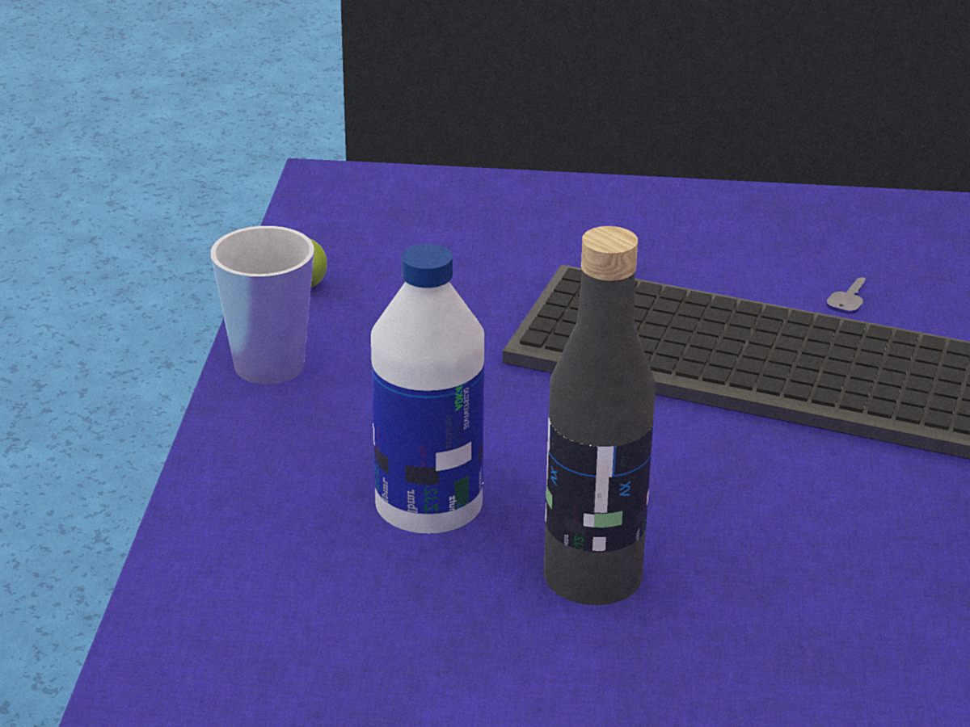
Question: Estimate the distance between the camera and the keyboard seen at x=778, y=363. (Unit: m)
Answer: 1.33 m.

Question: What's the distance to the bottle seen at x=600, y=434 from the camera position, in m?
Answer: 1.07 m.

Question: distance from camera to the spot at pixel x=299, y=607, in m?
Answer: 1.13 m.

